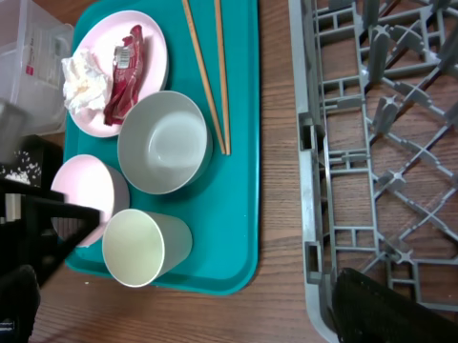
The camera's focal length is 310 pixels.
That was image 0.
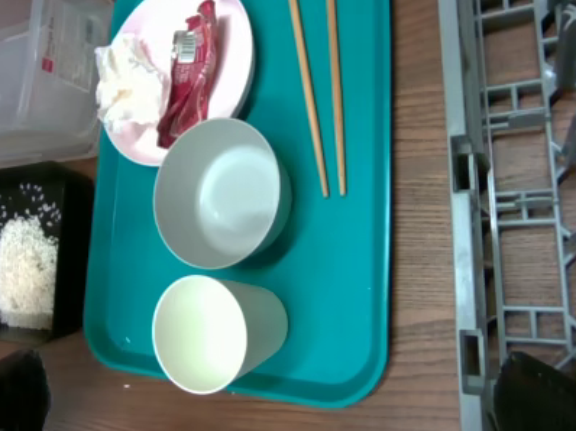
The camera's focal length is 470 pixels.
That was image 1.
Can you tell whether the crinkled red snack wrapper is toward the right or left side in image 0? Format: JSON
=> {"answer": "left"}
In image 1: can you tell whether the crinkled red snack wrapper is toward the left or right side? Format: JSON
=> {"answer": "left"}
